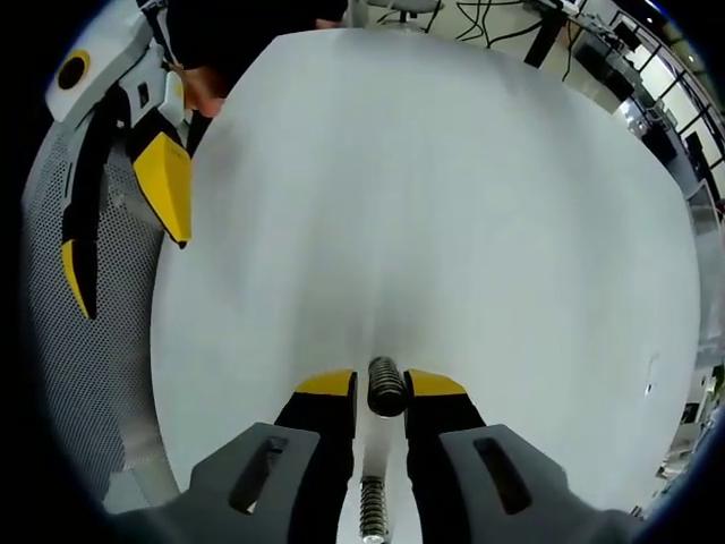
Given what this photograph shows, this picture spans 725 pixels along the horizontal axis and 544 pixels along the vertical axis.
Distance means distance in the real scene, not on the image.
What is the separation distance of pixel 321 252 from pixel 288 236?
0.025 meters

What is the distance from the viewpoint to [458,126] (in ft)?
0.554

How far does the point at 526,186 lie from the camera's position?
0.519 ft

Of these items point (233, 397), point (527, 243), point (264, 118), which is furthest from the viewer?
point (264, 118)

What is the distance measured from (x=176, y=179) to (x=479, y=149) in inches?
7.97

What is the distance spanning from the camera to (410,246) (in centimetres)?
14.6

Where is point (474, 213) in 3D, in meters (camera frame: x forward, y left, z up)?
(0.152, -0.071, 0.038)

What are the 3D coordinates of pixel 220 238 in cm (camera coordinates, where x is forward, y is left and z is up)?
(14.7, 10.8, 2.2)

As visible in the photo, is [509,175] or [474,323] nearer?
[474,323]

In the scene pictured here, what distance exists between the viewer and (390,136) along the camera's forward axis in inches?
6.47

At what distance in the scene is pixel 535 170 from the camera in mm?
162

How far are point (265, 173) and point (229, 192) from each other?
0.106 ft

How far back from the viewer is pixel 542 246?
148 millimetres

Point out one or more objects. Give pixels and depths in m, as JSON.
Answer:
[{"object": "white table", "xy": [452, 204], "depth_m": 0.153}, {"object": "spring", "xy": [386, 393], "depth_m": 0.084}]

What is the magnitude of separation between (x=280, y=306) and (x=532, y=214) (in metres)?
0.193

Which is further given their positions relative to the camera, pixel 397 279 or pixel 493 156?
pixel 493 156

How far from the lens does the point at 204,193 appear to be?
0.155 metres

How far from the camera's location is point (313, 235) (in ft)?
0.484
